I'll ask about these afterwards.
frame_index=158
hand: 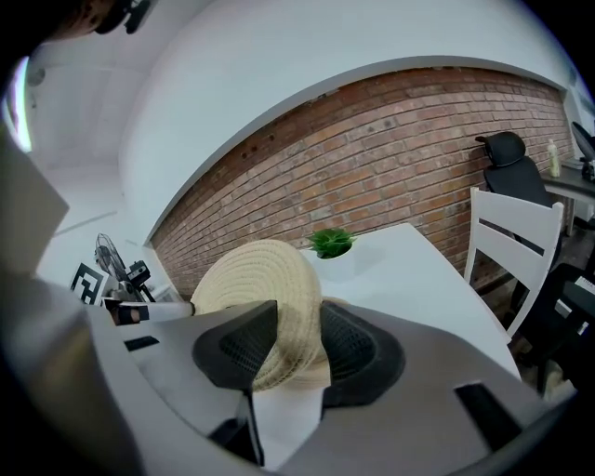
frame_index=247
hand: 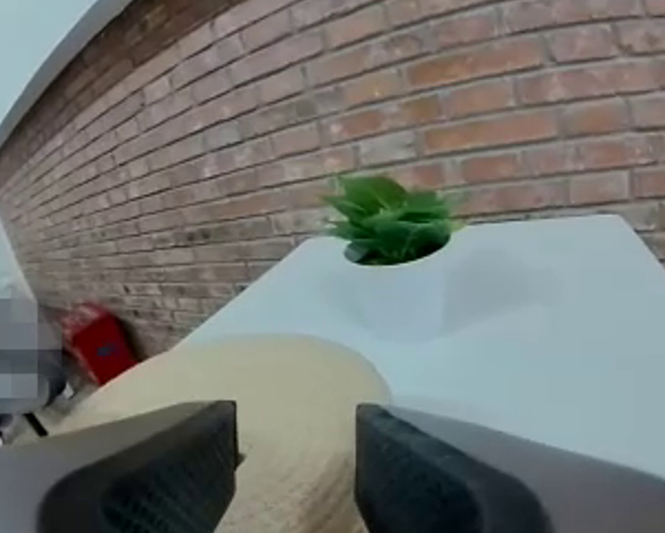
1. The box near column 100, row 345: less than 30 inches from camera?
nope
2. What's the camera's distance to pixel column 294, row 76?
24.0 inches
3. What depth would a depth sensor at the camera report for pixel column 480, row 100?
20.2 inches
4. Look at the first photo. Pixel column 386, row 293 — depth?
11.4 inches
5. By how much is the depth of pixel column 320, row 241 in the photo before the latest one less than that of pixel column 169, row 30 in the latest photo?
10.1 inches
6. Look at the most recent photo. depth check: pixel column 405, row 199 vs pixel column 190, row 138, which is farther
pixel column 190, row 138
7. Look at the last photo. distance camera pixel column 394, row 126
23.1 inches
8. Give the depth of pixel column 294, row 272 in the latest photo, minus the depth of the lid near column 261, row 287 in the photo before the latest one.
18.4 inches
